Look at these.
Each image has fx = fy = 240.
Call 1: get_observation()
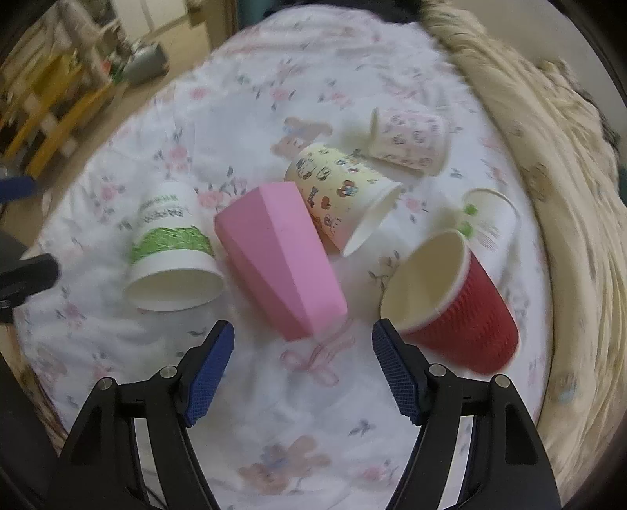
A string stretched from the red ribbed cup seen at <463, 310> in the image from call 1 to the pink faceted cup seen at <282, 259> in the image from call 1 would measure 11.3 cm.
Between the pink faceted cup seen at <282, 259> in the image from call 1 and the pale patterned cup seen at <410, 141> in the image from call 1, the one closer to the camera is the pink faceted cup.
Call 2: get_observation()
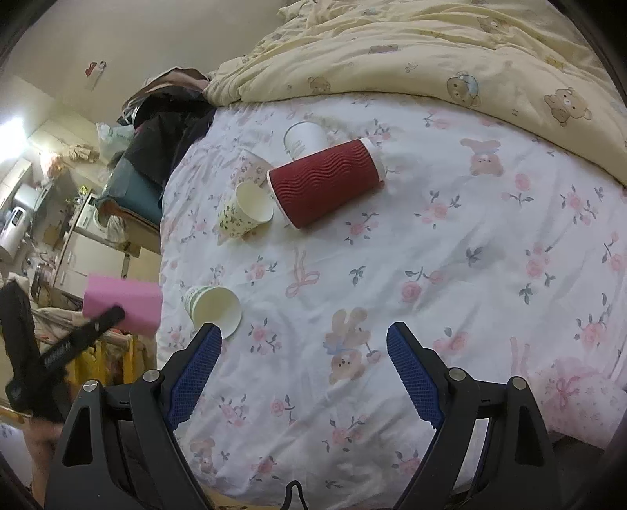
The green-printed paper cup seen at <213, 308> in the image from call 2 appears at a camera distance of 29.5 cm.
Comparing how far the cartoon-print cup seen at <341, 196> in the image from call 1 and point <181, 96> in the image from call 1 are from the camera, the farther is point <181, 96> in the image from call 1.
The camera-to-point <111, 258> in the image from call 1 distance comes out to 17.5 cm.
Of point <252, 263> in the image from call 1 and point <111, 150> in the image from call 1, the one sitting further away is point <111, 150> in the image from call 1.
